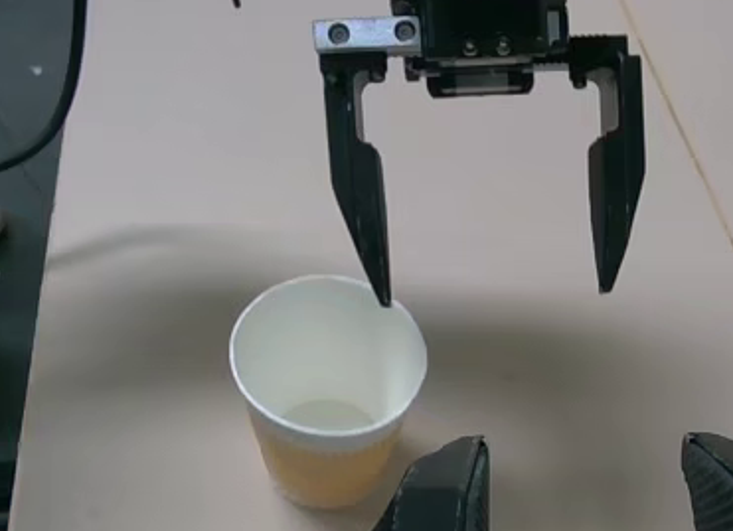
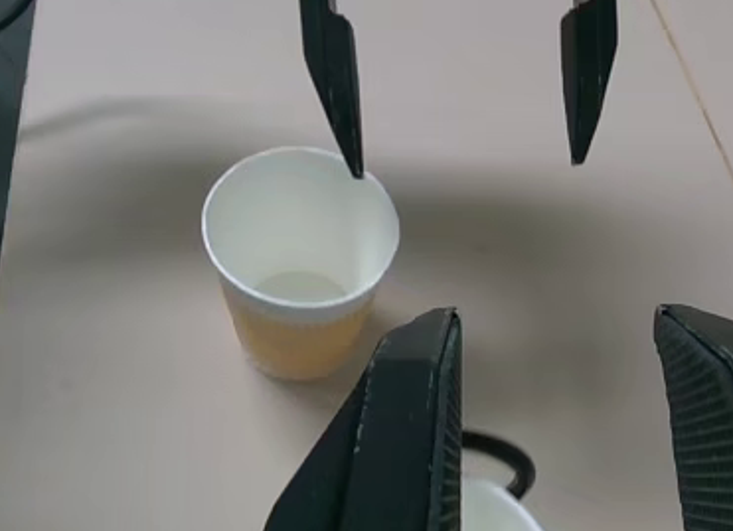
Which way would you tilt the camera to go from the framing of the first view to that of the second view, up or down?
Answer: down
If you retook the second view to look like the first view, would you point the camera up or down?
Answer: up
